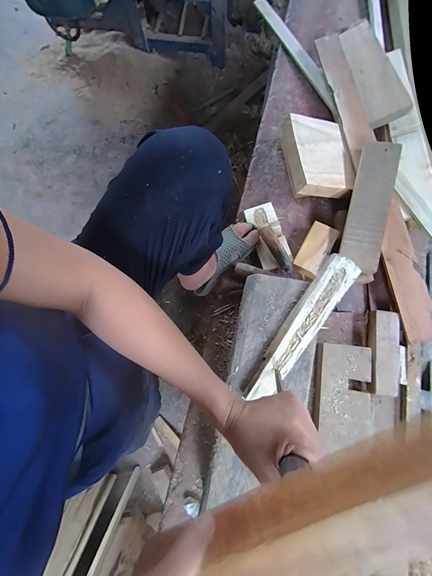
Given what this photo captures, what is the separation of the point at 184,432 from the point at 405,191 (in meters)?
0.76

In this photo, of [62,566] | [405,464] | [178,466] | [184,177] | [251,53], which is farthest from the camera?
[251,53]

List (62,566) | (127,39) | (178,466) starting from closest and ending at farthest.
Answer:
1. (178,466)
2. (62,566)
3. (127,39)

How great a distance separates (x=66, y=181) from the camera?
1412mm

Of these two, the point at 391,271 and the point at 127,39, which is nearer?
the point at 391,271

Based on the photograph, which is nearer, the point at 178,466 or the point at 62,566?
the point at 178,466

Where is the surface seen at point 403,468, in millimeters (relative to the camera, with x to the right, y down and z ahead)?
(105, 101, 142)

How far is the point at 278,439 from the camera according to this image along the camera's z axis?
9.20 inches

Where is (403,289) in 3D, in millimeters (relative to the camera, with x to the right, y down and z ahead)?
(422, 3, 572)

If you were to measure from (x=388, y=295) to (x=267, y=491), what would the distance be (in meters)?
0.56

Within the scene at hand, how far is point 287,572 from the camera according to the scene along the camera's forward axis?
0.16m

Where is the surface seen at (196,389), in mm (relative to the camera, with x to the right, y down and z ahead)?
(-21, 111, 275)

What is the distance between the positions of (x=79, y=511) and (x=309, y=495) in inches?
45.35

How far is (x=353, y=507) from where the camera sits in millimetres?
144

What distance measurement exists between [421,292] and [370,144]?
37.9 cm

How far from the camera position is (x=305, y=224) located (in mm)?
673

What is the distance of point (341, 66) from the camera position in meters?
0.69

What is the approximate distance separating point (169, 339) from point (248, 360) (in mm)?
235

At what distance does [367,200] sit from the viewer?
58.8 cm

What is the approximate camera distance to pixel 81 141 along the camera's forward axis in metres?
1.45

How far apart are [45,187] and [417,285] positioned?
1.71 m

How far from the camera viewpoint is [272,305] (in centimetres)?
48.5
